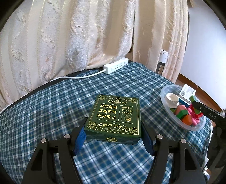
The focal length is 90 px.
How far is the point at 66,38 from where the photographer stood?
248mm

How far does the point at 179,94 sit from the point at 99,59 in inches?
16.33

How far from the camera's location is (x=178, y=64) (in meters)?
1.05

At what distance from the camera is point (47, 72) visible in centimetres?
32.3

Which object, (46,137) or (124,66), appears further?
(124,66)

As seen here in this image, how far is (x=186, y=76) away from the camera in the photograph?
1.79m

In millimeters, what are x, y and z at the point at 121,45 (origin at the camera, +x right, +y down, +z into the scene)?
(38, -236, 355)

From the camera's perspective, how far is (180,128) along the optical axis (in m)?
0.20

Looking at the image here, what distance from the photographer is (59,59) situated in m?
0.31

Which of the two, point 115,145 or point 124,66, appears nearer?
point 115,145

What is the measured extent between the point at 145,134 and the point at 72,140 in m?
0.07

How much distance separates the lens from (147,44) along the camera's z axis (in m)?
0.50

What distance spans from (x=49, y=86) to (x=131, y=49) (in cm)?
55.7

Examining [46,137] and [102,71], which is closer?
[46,137]

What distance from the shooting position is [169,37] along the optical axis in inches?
22.86

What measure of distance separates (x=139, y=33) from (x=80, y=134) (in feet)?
2.16

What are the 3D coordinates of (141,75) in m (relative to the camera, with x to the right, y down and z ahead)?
(0.145, -0.104, 0.421)

